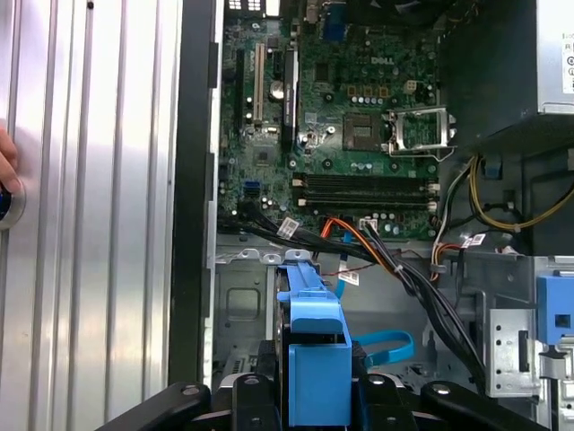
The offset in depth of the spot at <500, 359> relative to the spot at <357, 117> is -15.1 cm.
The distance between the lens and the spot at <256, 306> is 39.7 cm.
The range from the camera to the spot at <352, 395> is 11.8 cm.
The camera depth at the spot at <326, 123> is 39.6 cm.
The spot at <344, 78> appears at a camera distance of 40.0 cm.
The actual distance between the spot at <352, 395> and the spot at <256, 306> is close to 28.7 cm.
